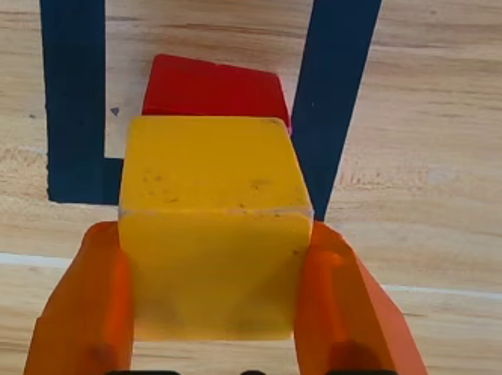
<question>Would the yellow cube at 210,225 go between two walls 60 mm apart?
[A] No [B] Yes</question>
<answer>B</answer>
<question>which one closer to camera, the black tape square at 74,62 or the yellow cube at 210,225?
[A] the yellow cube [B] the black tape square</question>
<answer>A</answer>
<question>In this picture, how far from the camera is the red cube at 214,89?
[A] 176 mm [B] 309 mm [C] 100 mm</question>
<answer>A</answer>
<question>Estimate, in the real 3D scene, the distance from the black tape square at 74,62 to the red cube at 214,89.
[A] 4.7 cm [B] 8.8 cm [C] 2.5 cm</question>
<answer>A</answer>
